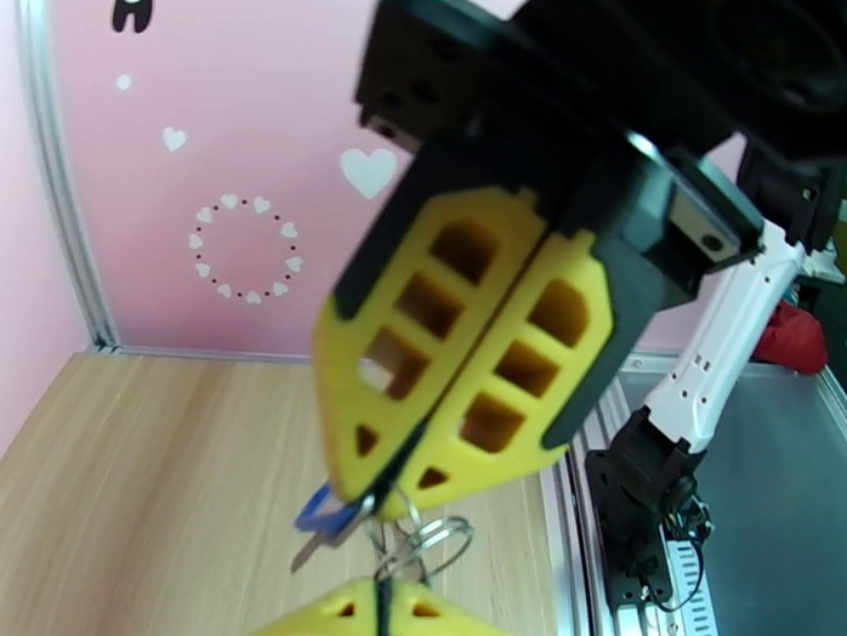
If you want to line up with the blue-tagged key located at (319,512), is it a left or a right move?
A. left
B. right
A
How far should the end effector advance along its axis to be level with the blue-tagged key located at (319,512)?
21 mm
